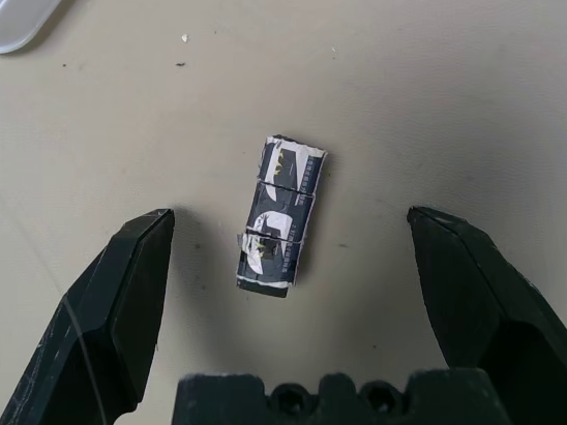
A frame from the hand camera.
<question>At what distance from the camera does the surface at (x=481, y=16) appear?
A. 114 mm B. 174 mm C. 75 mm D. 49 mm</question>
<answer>A</answer>
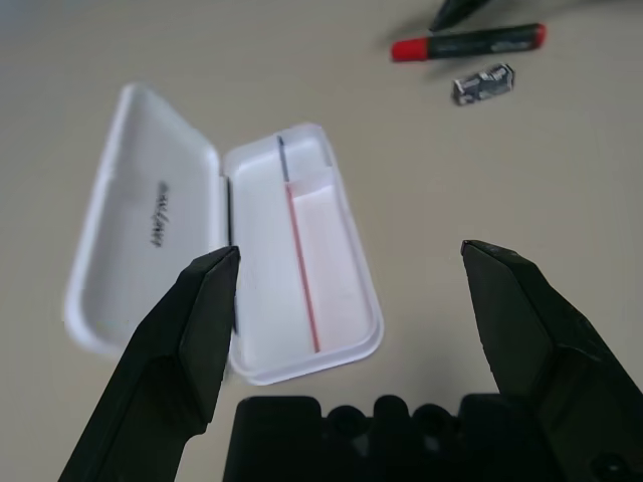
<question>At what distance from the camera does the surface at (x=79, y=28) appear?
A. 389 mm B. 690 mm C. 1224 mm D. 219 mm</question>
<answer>B</answer>
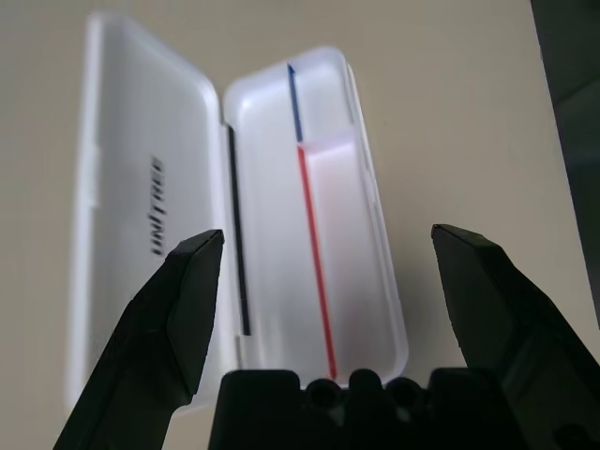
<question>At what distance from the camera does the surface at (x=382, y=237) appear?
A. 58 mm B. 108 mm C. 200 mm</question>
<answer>C</answer>
